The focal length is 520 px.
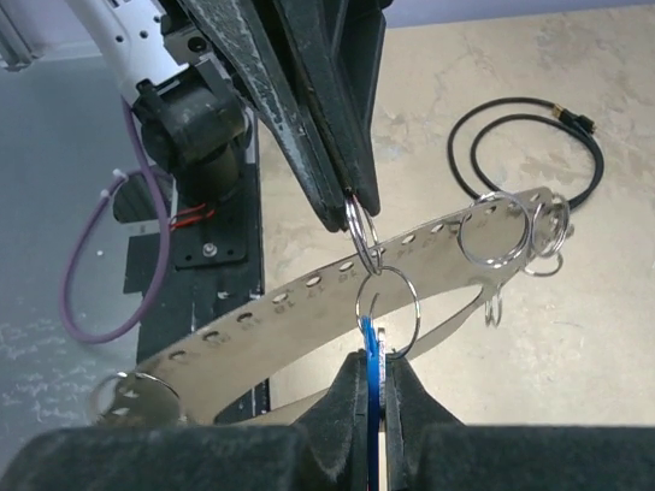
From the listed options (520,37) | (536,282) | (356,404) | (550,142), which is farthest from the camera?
(520,37)

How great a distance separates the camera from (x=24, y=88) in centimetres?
69.8

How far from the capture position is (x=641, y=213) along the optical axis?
1.680 ft

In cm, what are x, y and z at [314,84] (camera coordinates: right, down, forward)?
(-0.3, -3.7, 12.1)

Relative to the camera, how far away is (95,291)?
516mm

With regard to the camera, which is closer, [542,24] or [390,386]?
[390,386]

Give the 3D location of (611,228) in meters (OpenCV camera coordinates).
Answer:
(0.290, -0.018, 0.505)

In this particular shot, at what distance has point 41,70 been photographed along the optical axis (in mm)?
715

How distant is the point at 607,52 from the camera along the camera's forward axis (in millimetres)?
660

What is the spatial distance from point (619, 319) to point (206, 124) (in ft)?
1.334

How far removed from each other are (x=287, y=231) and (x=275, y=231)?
0.012 m

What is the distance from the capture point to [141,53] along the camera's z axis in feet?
1.430

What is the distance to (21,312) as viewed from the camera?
51.1 cm

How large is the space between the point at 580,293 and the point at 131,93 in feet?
1.419

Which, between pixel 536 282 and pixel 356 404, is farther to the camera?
pixel 536 282

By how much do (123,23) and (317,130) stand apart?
14.64 inches

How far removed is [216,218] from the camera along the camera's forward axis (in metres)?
0.546
